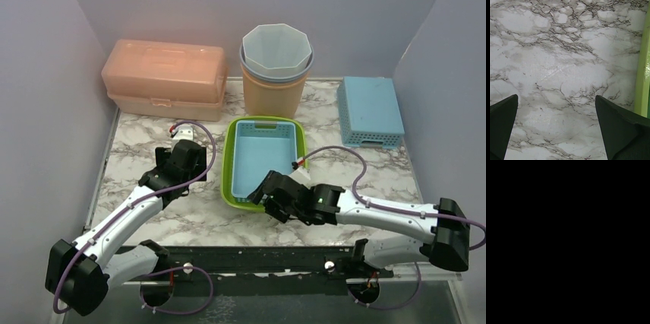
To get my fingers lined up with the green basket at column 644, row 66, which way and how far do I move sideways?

For the green basket at column 644, row 66: 12.3 cm to the right.

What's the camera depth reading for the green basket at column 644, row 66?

It's roughly 18.3 cm from the lens.

